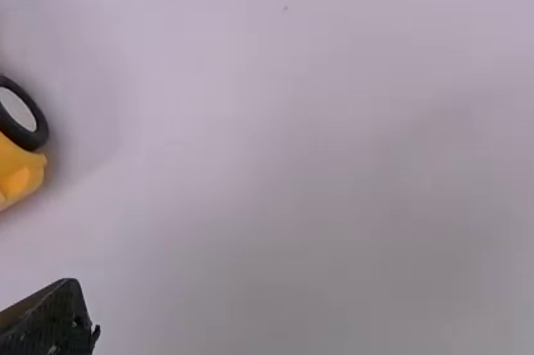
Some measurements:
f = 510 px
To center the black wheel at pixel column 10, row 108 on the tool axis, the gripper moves 9 centimetres left and 1 centimetre up.
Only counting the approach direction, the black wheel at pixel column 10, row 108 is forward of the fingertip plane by 6 centimetres.
